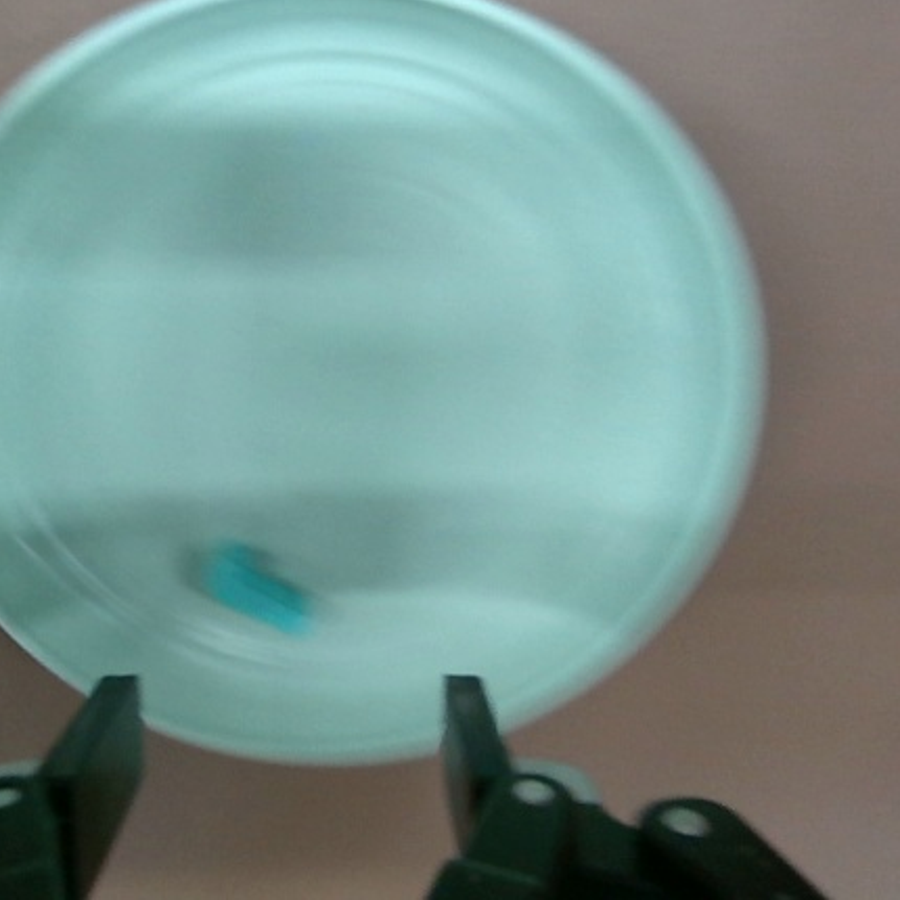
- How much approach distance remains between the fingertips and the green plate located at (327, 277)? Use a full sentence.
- The green plate located at (327, 277) lies ahead of the gripper tips, along the gripper axis, by 38 millimetres.
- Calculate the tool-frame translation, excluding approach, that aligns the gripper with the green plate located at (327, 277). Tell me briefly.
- Shift 7 millimetres right and 90 millimetres up.
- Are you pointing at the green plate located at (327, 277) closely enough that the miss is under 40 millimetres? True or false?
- false
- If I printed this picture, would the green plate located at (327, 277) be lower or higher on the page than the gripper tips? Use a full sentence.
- The green plate located at (327, 277) is higher in the picture.
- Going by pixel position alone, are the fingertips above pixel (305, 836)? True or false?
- True.
